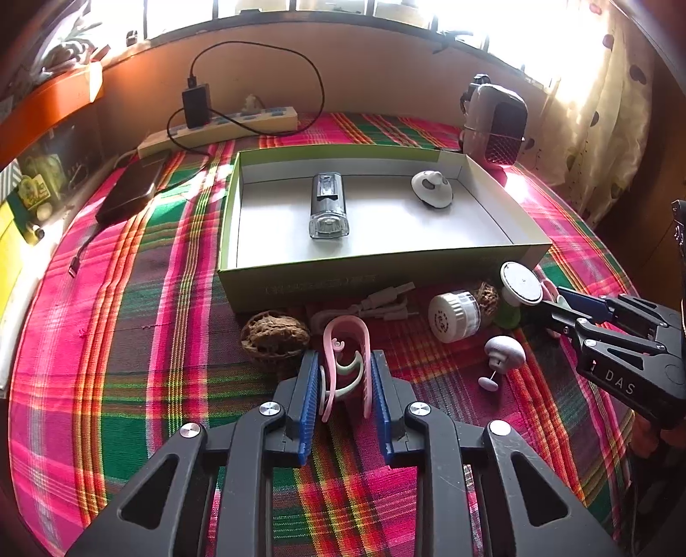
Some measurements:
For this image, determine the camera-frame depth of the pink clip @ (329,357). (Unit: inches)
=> It's roughly 4 in from the lens.
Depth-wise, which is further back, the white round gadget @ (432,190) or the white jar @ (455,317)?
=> It would be the white round gadget.
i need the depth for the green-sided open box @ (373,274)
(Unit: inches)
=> About 6 in from the camera.
